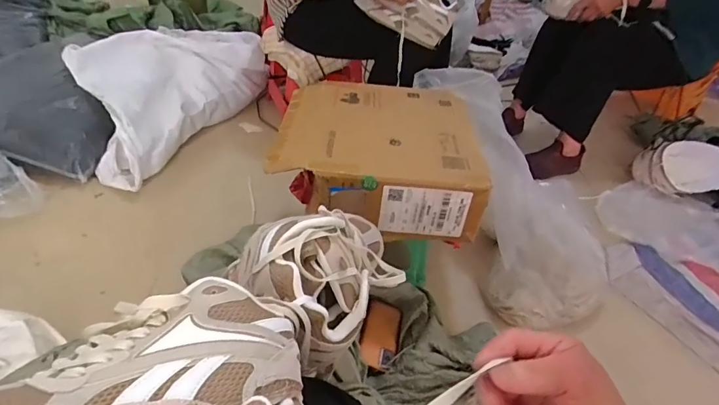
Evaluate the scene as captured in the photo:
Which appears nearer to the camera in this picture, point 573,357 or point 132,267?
point 573,357

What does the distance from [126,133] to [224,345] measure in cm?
103.2

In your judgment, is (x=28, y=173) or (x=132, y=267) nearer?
(x=132, y=267)

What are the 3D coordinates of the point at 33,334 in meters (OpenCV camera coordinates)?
(-0.566, 0.229, 0.746)

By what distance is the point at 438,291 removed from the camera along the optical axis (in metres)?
1.023

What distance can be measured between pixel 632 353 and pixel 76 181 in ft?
4.677

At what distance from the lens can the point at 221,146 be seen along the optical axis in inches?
53.95

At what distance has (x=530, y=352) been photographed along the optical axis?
28.2 cm

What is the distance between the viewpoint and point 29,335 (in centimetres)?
73.9

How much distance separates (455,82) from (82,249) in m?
0.956

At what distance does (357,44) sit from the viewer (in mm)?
1254

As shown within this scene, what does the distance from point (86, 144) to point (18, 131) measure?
6.68 inches

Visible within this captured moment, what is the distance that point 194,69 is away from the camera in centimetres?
140.3

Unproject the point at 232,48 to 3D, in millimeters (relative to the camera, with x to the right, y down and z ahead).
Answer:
(-438, -533, 1488)

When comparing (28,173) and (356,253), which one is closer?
(356,253)

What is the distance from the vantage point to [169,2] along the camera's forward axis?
181.1 centimetres

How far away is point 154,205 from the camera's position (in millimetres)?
1122

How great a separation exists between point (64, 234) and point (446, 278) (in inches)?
35.90

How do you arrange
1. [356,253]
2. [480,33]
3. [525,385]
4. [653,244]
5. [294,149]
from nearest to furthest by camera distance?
[525,385], [356,253], [294,149], [653,244], [480,33]

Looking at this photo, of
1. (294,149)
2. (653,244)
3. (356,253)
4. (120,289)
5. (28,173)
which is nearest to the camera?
(356,253)

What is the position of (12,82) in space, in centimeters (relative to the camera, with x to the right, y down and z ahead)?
(-96.9, -33.4, 120.3)

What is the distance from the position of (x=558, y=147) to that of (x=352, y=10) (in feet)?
2.675

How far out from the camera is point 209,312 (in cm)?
30.5
